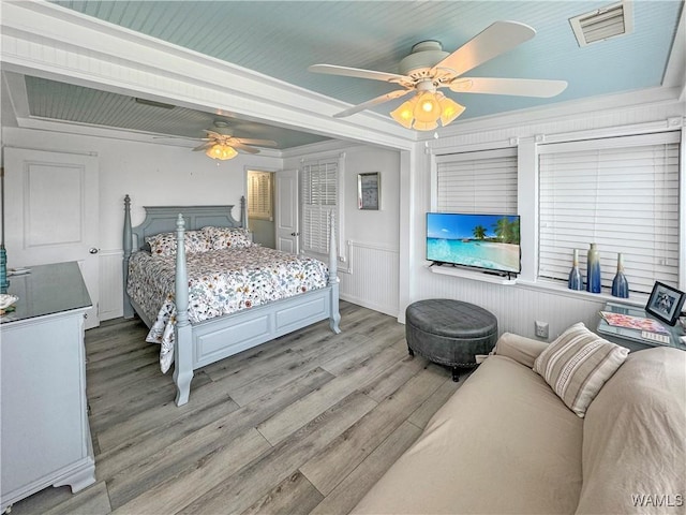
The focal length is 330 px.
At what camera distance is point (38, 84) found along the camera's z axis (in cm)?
256

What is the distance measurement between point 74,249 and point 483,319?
4.46m

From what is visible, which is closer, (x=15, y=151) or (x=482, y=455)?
(x=482, y=455)

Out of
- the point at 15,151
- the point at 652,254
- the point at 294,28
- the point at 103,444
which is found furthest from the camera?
the point at 15,151

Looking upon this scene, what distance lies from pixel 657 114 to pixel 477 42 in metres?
2.13

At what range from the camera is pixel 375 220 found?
445 centimetres

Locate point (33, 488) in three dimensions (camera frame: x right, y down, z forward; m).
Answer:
(-1.54, 1.15, 1.65)

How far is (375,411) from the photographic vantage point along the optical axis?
2.40 m

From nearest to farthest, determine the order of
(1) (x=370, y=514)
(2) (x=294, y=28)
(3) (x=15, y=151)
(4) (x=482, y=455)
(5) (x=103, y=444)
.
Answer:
1. (1) (x=370, y=514)
2. (4) (x=482, y=455)
3. (2) (x=294, y=28)
4. (5) (x=103, y=444)
5. (3) (x=15, y=151)

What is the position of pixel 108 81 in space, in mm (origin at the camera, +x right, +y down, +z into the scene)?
(-1203, -906, 1698)

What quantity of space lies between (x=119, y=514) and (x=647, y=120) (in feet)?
13.6

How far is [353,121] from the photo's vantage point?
2973 millimetres

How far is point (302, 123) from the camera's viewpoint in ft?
8.62

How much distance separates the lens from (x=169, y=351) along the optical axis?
2588 mm

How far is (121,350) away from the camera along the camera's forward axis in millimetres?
3367

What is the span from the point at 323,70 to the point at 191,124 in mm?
2948

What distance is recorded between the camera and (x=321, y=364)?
122 inches

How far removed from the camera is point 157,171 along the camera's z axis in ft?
14.7

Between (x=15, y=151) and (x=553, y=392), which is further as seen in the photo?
(x=15, y=151)

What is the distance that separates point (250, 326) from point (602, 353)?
2.57 m

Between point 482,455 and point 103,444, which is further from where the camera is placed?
point 103,444

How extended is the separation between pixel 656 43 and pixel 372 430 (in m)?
2.77

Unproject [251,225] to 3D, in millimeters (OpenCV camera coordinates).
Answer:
(-1960, -676, 7070)
